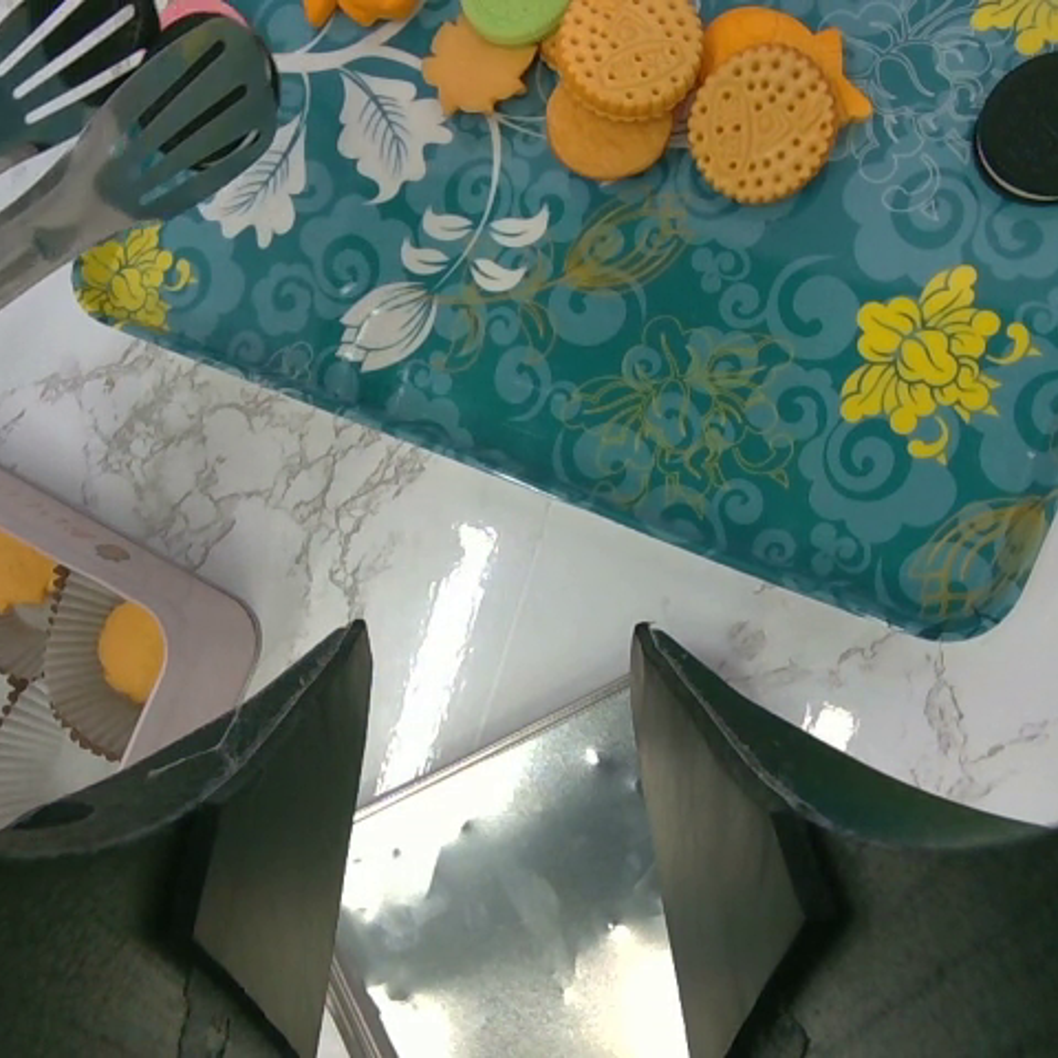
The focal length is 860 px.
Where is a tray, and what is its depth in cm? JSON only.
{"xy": [651, 351], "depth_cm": 30.5}
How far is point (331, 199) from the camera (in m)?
0.341
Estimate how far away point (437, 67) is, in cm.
31.6
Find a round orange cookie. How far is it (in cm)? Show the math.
Location: (602, 148)
Endpoints: (546, 124), (659, 155)
Size in pixels = sqrt((659 - 546)^2 + (155 - 124)^2) = 117 px
Real size: about 4.0 cm
Depth = focal length * real size / size in pixels = 860 * 4.0 / 117 = 29.4 cm
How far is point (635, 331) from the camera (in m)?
0.307
